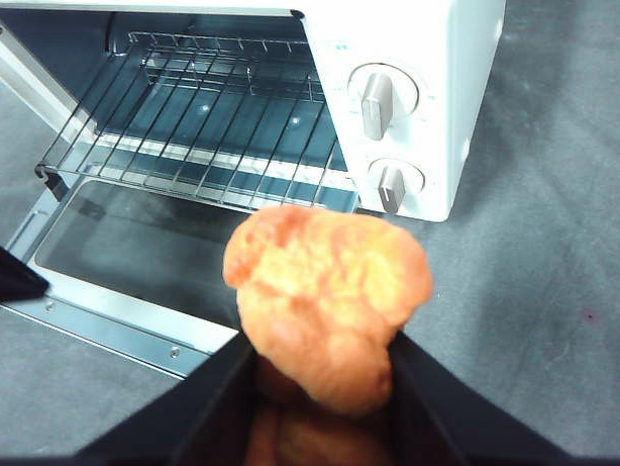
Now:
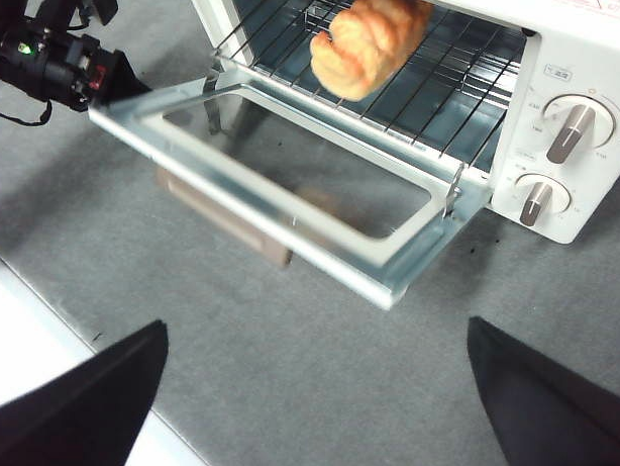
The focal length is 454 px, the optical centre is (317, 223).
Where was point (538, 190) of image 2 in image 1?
[386, 174]
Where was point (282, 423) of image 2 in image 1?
out of view
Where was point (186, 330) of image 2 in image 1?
[80, 439]
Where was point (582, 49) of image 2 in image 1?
[343, 13]
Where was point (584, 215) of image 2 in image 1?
[442, 187]
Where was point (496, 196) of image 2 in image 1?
[361, 193]
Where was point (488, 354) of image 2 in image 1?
on the gripper
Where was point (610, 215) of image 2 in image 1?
[487, 179]
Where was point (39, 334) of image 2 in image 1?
out of view
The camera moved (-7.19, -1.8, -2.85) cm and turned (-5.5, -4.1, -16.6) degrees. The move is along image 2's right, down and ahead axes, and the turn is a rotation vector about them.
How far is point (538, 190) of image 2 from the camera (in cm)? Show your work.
Match in image 1: (386, 174)
Lens distortion: small
Corrected for the turn = (386, 174) rotated by (5.5, 4.1, 16.6) degrees = (438, 156)
Disparity in x = 438 - 538 = -100 px
Pixels from centre = 438 - 317 = 121 px
Depth = (focal length · move right - pixels from centre · move ahead) / disparity = (454 · (-7.19) - 121 · (-2.85)) / (-100) = (-3264.26 - (-344.85)) / (-100) = -2919.41 / (-100) = 29.2 cm
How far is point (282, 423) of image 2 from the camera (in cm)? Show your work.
Match in image 1: out of view, so can't triangulate
Estimated depth ≈ 34.6 cm
